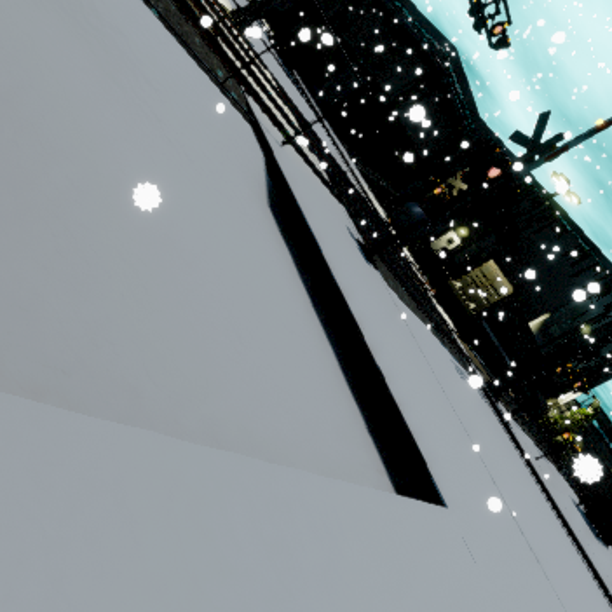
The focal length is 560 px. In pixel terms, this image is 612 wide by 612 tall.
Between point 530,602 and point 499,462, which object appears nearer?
point 530,602

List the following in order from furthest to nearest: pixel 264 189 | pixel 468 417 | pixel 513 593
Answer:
pixel 468 417 > pixel 264 189 > pixel 513 593

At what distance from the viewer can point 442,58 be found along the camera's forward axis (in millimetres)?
39988

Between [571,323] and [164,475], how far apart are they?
2832 inches

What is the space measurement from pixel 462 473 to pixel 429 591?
4398 millimetres

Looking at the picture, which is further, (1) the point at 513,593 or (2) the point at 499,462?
(2) the point at 499,462

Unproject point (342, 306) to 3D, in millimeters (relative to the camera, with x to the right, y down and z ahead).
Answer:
(492, -49, 7943)

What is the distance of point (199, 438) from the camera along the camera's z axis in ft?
11.8

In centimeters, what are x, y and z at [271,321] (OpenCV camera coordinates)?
(-39, 13, 606)

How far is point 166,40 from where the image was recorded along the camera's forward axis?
24.3 feet

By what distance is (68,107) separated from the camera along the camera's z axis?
4.30 meters

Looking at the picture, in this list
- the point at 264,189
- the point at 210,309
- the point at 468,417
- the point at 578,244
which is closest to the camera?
the point at 210,309

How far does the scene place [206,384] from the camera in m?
4.03

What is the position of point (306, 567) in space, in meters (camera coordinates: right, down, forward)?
(-0.01, 1.26, 2.97)

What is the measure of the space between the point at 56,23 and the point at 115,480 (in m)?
4.86

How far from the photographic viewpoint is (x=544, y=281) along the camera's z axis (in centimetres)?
6228

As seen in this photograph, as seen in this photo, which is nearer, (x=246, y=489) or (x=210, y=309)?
(x=246, y=489)

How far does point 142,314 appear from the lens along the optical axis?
373 centimetres

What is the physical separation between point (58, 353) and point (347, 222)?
11.7 meters

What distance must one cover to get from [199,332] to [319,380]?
242 cm

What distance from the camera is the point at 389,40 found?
43.6 metres

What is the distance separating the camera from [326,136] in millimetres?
34908

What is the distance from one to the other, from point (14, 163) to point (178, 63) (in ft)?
16.0
